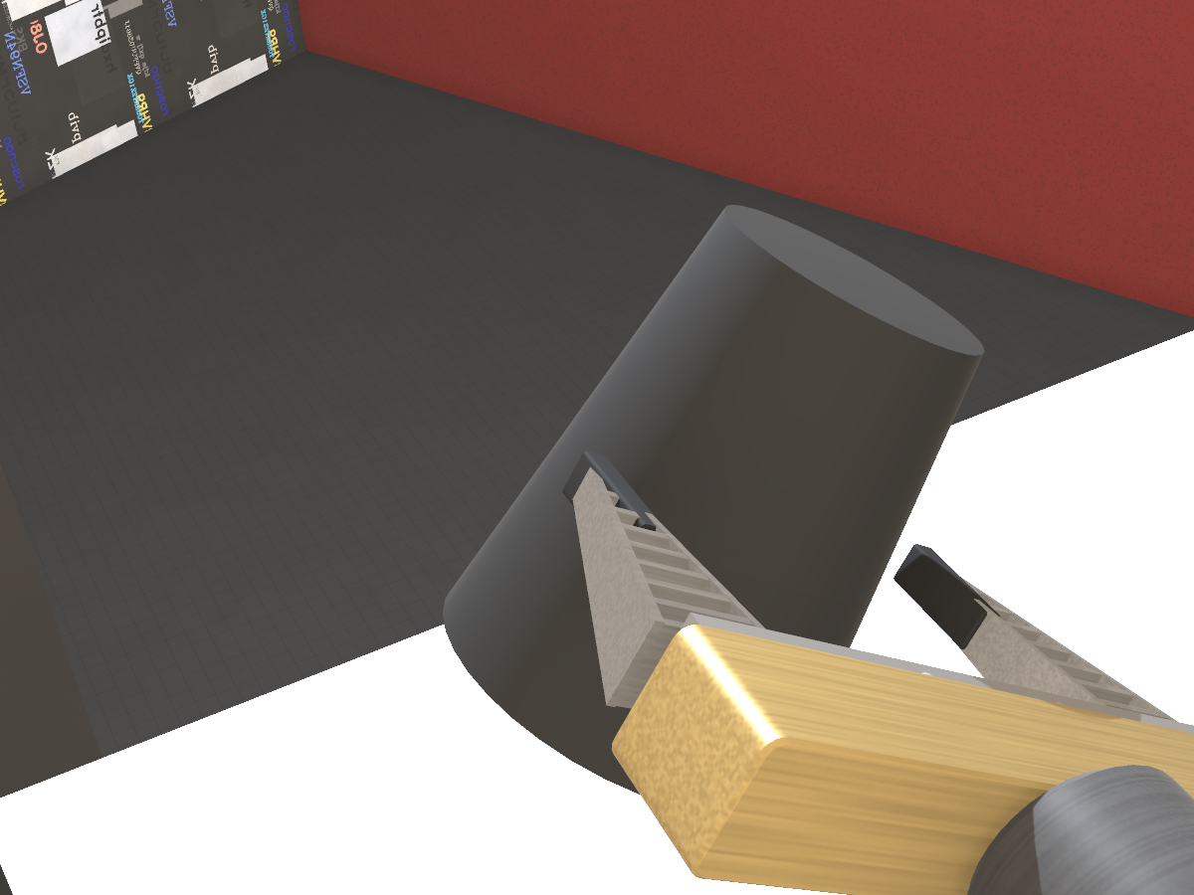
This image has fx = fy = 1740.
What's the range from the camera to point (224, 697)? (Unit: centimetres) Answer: The depth is 192.5 centimetres.
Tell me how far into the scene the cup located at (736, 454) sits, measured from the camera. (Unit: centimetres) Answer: Around 32.7 centimetres.
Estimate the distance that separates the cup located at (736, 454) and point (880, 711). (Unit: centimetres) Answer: approx 7.9 centimetres
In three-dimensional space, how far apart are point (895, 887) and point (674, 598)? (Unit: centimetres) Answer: Estimated: 5.6 centimetres.
